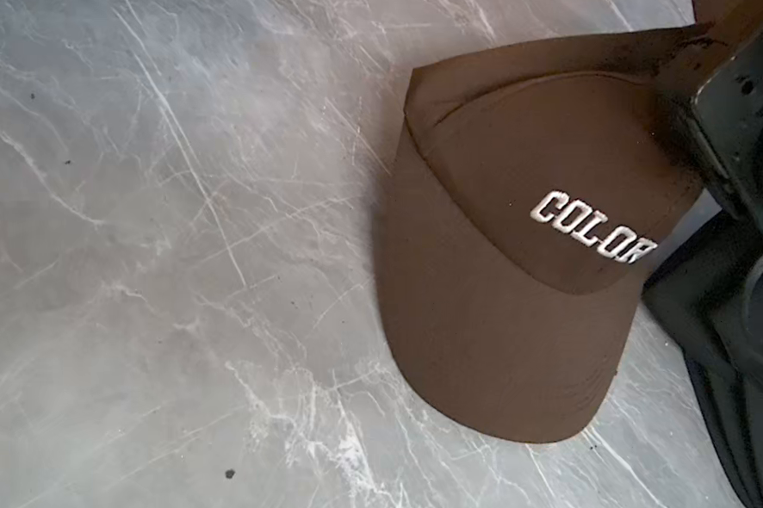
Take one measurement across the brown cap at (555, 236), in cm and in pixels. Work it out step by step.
Actual size ≈ 14.0 cm
Endpoints: (376, 240), (666, 234)
Size in pixels = sqrt((666 - 376)^2 + (240 - 234)^2) = 290 px
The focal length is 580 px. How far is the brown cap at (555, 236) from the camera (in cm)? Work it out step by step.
Distance = focal length * actual size / size in pixels = 580 * 14.0 / 290 = 28.0 cm
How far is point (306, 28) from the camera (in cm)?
32.2
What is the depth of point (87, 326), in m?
0.245
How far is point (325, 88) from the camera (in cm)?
31.6
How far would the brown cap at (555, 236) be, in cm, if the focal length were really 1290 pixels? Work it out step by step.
Distance = focal length * actual size / size in pixels = 1290 * 14.0 / 290 = 62.3 cm
